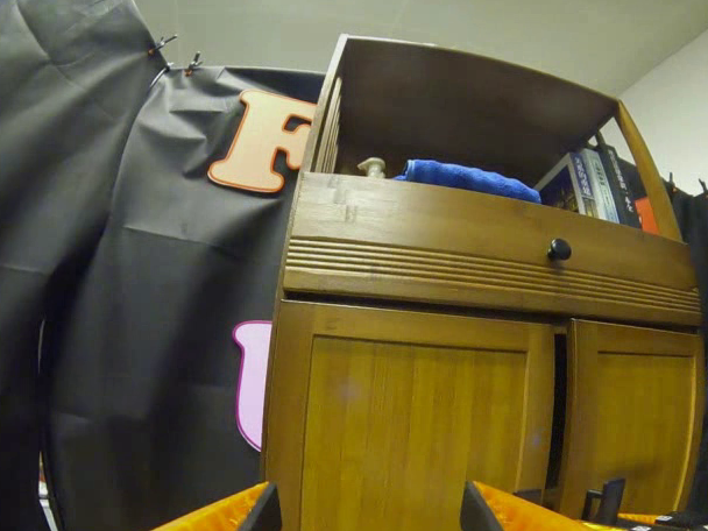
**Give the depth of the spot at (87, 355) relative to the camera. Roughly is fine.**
Approximately 0.48 metres.

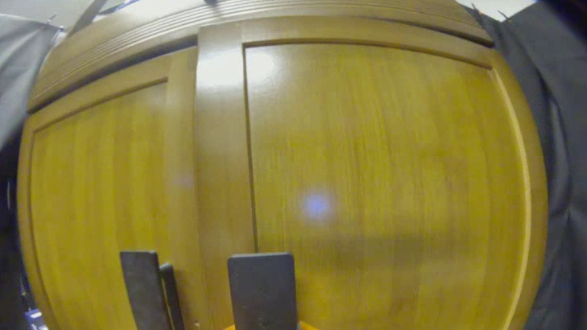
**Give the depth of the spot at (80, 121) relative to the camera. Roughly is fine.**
Approximately 0.19 metres.

